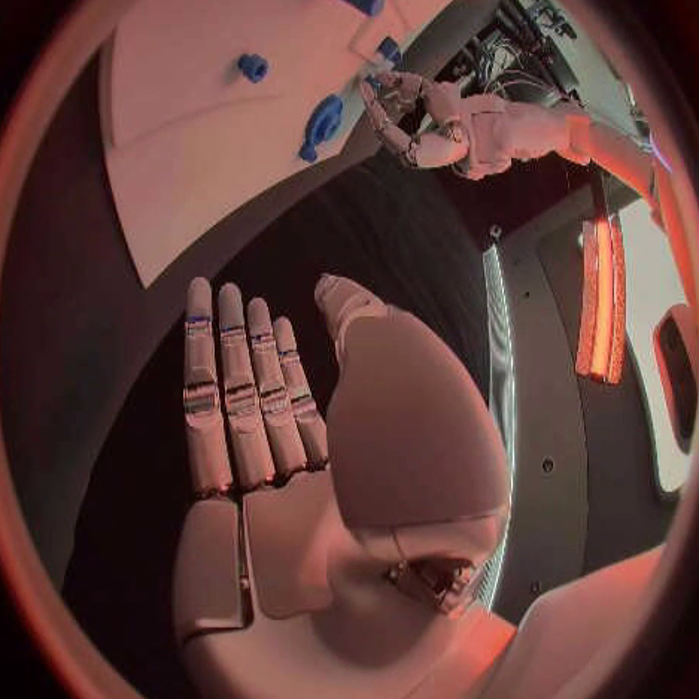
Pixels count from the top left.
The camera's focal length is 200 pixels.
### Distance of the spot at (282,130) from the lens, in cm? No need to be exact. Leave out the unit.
16

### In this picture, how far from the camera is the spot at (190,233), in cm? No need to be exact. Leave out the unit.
14

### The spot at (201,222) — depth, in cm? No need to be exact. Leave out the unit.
15

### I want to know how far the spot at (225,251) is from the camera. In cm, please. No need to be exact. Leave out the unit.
24

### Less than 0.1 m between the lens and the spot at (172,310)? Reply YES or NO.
NO

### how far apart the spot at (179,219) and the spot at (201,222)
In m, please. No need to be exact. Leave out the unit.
0.03

